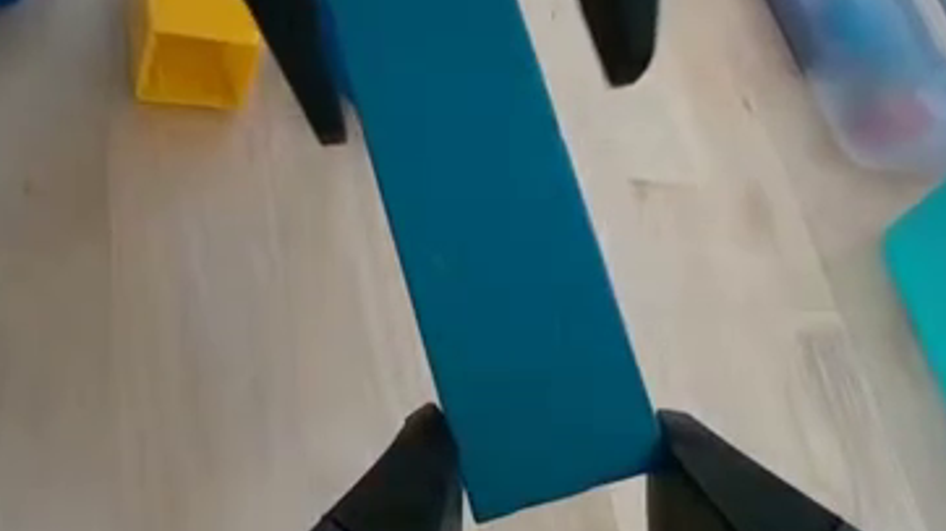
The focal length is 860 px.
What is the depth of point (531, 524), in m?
0.243
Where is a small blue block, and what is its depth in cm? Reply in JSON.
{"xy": [500, 255], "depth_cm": 10.1}
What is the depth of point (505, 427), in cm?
9.8
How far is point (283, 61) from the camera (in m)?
0.102
